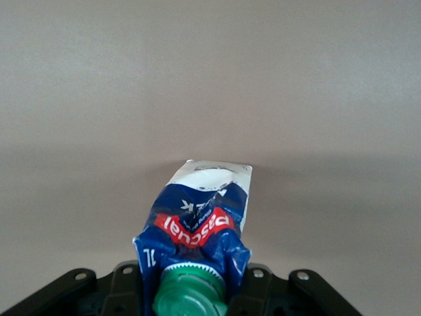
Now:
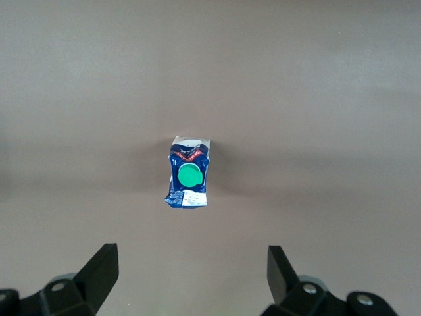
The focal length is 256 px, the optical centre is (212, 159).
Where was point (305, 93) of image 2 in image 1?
[409, 61]
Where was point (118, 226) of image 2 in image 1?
hidden
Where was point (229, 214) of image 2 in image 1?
hidden
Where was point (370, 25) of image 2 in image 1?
out of view
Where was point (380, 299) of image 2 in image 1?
on the gripper
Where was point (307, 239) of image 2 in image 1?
out of view
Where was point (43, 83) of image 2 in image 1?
out of view
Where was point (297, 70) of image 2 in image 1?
[396, 18]
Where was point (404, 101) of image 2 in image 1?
out of view
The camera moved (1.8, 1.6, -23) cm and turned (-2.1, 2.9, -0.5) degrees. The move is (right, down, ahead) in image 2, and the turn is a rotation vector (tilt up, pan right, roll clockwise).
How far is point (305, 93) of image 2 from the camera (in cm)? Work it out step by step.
In image 1: (409, 61)
Lens distortion: small
Without the rotation = (409, 61) rotated by (2.1, -2.9, 0.5) degrees = (393, 56)
Parallax in x = 393 - 305 = 88 px
Pixels from centre = 393 - 212 = 181 px
Depth = (focal length · move right - pixels from centre · move ahead) / parallax = (256 · 1.8 - 181 · (-23)) / 88 = (460.8 - (-4163)) / 88 = 4623.8 / 88 = 52.5 cm
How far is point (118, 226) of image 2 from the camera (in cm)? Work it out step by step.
In image 1: hidden, so can't triangulate
Depth ≈ 58.2 cm
